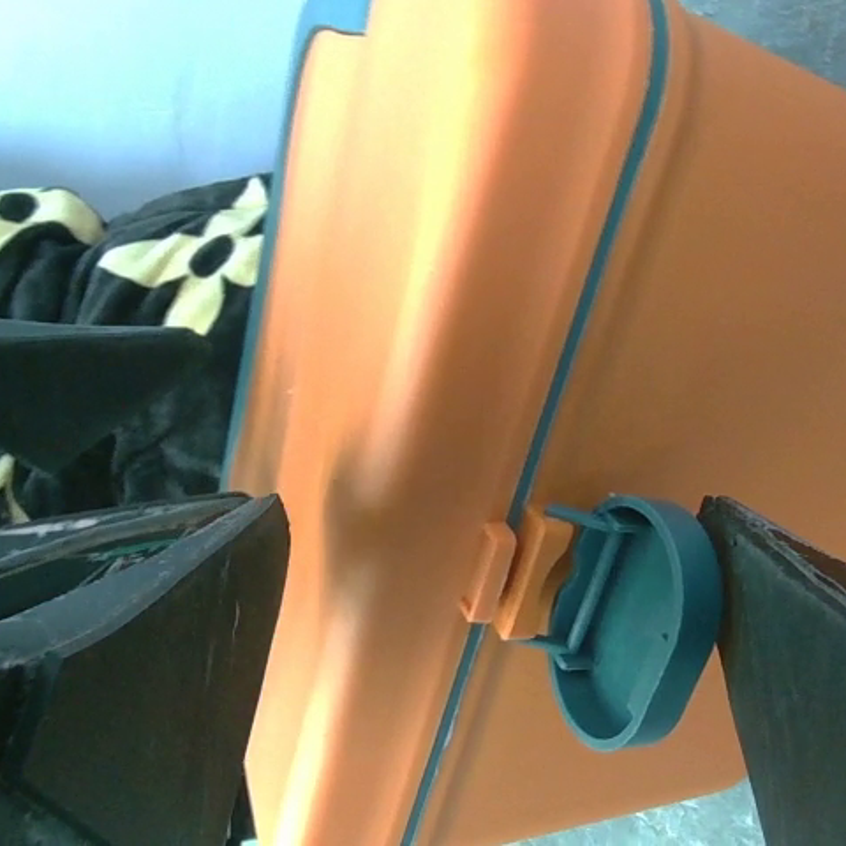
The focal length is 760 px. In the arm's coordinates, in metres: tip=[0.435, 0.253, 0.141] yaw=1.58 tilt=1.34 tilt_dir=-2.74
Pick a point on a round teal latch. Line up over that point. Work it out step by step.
Round teal latch: at (635, 621)
Going straight down, the gripper lands at: (490, 511)
Offset right in the image ≈ 0.015 m
Offset up in the image ≈ -0.021 m
Image right, in the arm's axes = (cos(yaw), sin(yaw)) = (cos(1.58), sin(1.58)) = (-0.009, 1.000)
Image up, in the arm's axes = (-sin(yaw), cos(yaw)) = (-1.000, -0.009)
Move = offset right × image right + offset up × image up = 0.015 × (-0.009, 1.000) + (-0.021) × (-1.000, -0.009) = (0.021, 0.015) m
Target = tip + move = (0.435, 0.253) + (0.021, 0.015) = (0.456, 0.268) m
Distance to move = √(0.021² + 0.015²) = 0.026 m
Lined up before the move (within 0.02 m)? 0.026 ≥ 0.02, so no
